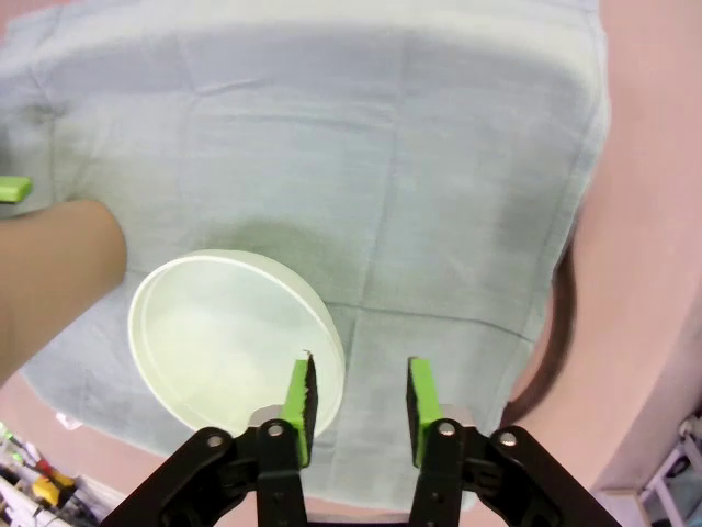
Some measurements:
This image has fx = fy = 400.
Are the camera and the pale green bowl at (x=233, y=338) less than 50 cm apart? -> Yes.
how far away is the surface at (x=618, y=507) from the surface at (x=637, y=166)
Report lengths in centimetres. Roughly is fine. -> As the crow flies, the surface at (x=637, y=166) to the surface at (x=618, y=507) is 203 cm.
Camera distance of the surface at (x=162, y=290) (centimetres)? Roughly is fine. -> The surface at (x=162, y=290) lies at roughly 19 cm from the camera.
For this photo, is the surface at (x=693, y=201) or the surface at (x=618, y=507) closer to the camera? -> Of the surface at (x=693, y=201) and the surface at (x=618, y=507), the camera is closer to the surface at (x=693, y=201).
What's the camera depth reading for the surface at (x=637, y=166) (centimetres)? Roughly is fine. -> The image puts the surface at (x=637, y=166) at a depth of 17 cm.
